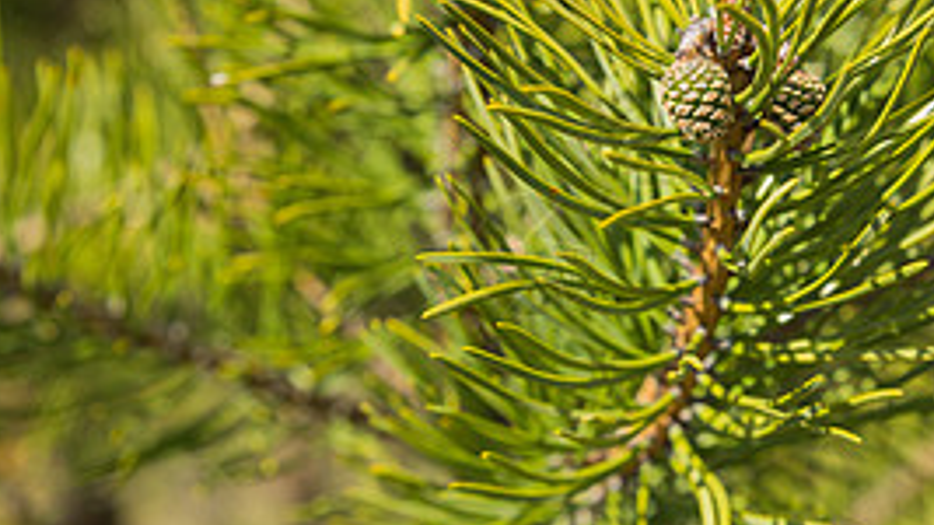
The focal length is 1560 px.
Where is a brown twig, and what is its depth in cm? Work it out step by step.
Position in the image: (704, 288)
Opposite edges: (641, 463), (746, 75)
Size in the image = sqrt((746 - 641)^2 + (463 - 75)^2) = 402 px
Real size ≈ 5.3 cm
Depth = focal length * real size / size in the image = 1560 * 5.3 / 402 = 20.6 cm
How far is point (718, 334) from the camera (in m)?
0.22
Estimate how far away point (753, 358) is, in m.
0.22
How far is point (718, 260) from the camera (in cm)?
20.2
